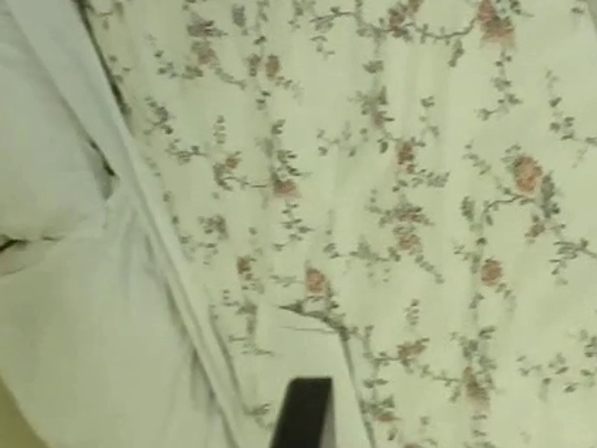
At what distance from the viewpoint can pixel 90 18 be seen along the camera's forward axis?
1330 millimetres

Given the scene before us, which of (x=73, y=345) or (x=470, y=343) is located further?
(x=73, y=345)

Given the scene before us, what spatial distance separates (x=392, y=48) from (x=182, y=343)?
2.262 feet

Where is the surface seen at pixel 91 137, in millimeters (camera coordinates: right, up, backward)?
(-289, 121, -1417)

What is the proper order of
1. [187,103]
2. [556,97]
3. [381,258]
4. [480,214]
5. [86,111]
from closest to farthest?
1. [556,97]
2. [480,214]
3. [381,258]
4. [187,103]
5. [86,111]

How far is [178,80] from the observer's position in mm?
1185

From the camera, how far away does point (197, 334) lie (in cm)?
136.8

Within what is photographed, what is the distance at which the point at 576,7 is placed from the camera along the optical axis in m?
0.656

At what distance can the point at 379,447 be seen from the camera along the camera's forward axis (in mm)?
1104

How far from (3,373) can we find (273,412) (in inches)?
21.10

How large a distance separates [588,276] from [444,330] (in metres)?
0.215

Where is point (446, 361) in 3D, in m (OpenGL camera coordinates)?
(0.147, -0.136, -0.926)

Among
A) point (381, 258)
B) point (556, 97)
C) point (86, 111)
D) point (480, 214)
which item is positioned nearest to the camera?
point (556, 97)

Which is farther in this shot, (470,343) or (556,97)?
(470,343)

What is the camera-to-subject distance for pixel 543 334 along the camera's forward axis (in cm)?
79.4

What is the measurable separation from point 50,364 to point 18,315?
87mm

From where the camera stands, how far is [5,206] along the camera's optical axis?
1446 mm

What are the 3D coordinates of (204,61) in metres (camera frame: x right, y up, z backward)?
(-0.102, 0.182, -1.115)

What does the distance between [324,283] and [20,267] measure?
1.979 feet

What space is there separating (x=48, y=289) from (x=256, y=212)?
17.72 inches

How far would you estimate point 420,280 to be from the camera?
916 millimetres

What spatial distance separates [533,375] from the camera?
0.822 meters

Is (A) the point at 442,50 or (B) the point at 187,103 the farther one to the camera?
(B) the point at 187,103
